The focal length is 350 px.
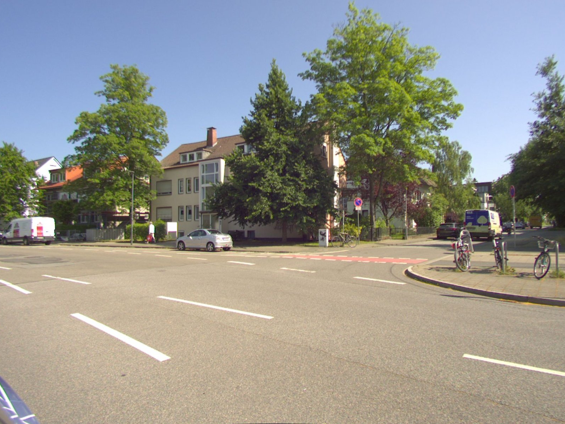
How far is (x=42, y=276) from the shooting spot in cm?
1048

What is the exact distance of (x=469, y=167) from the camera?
50.4m

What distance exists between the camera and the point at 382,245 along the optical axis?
82.9 feet

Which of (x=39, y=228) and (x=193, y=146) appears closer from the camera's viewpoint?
(x=39, y=228)

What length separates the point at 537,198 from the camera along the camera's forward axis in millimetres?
20783

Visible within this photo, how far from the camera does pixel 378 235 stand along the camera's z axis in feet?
99.5

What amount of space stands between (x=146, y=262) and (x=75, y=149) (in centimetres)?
2889

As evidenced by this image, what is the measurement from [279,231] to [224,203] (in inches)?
252

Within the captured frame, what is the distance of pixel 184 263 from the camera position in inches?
552

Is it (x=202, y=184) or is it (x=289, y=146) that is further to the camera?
(x=202, y=184)

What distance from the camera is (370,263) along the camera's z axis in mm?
13755

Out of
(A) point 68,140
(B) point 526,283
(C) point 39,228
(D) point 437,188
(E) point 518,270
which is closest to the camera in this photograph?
(B) point 526,283

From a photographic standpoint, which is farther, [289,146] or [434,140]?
[434,140]

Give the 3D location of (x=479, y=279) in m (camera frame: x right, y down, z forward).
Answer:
(4.93, 1.65, 8.90)

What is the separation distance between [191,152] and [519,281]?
1295 inches

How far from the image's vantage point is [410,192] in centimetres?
3230

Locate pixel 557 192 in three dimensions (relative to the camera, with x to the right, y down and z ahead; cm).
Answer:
(1535, -108, 1983)

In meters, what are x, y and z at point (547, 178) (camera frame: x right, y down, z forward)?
(16.86, -2.04, 22.61)

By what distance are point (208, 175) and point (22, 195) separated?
27.7 meters

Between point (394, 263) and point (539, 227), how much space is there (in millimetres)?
82724

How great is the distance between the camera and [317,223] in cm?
2517

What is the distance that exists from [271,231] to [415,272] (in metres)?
21.3

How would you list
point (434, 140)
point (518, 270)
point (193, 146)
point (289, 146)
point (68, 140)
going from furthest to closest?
point (193, 146)
point (68, 140)
point (434, 140)
point (289, 146)
point (518, 270)
